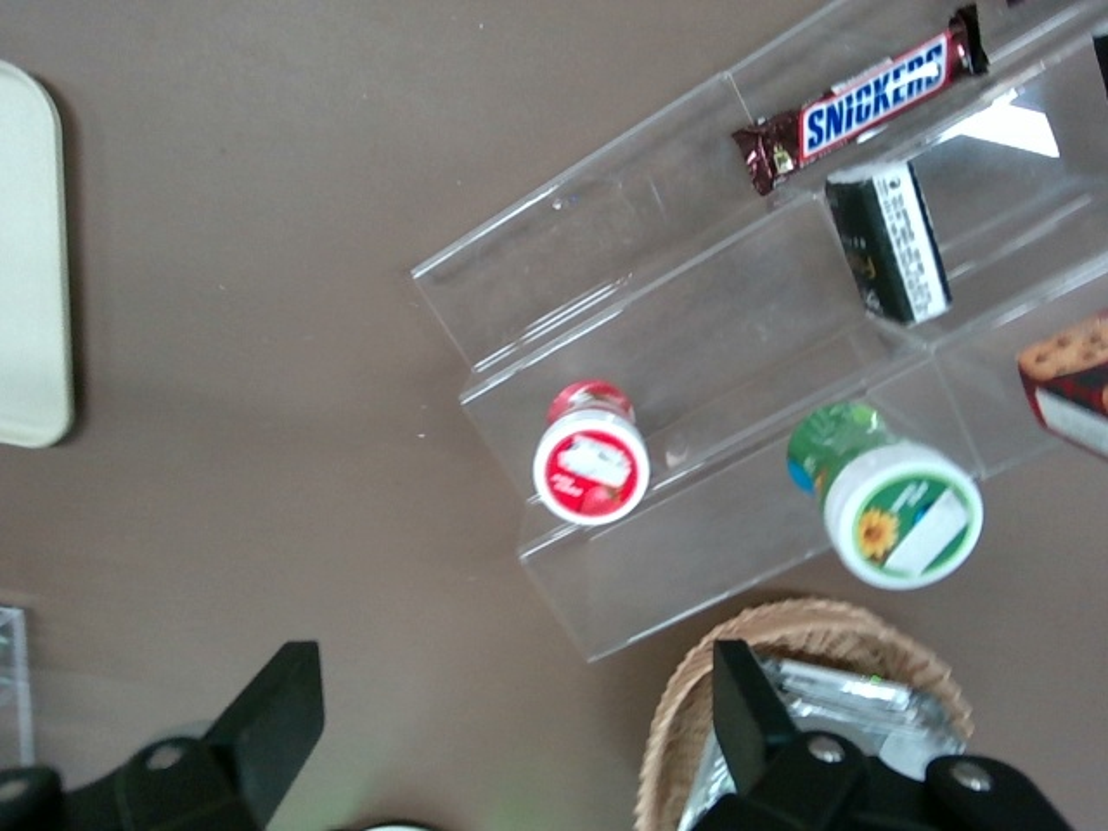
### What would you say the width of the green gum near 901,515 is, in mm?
Around 52 mm across.

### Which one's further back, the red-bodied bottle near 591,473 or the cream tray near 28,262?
Looks like the cream tray.

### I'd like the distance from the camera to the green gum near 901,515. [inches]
Looks like 10.0 in.

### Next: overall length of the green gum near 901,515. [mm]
It measures roughly 92 mm.

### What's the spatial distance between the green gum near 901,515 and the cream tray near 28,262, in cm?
It's about 57.3 cm.

